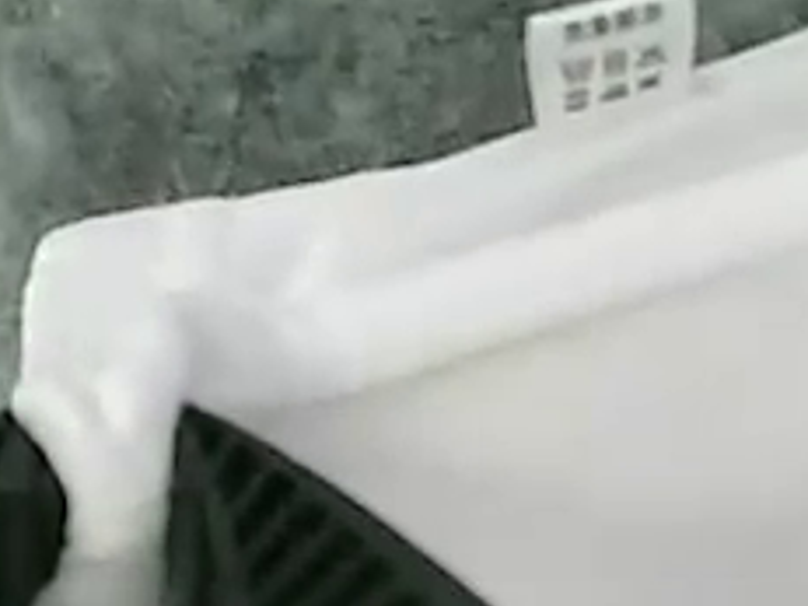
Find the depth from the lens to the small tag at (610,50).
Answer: 14.6 cm
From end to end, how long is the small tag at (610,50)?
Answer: 1.5 cm
